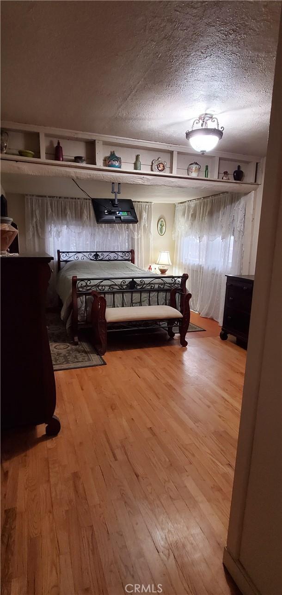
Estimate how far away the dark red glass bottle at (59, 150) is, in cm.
307.2
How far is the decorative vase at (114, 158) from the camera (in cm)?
328.3
